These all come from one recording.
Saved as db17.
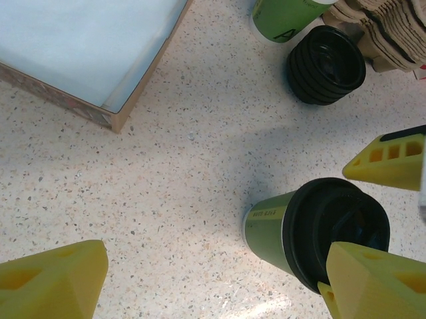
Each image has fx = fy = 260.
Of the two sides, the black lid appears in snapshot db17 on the right.
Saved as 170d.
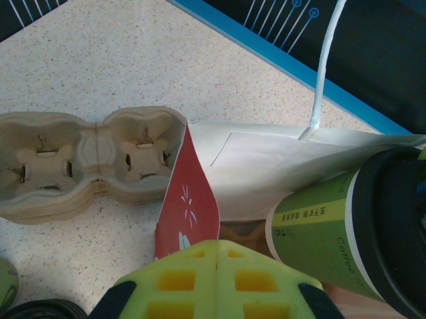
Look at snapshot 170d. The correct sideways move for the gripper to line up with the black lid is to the right.
